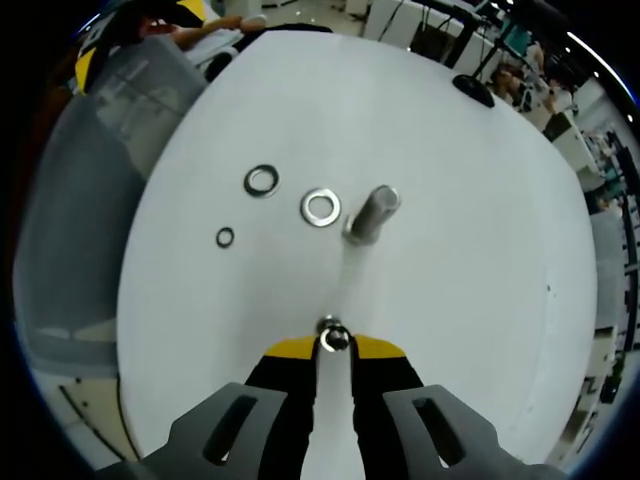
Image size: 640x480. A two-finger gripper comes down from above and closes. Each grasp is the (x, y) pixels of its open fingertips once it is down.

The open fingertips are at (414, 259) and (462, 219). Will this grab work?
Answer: No

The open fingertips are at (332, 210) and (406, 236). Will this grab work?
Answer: Yes

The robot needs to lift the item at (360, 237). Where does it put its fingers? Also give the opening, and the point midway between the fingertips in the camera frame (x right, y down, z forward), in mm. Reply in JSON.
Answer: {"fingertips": [[333, 223], [407, 210]], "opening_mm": 58, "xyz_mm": [32, -20, 148]}

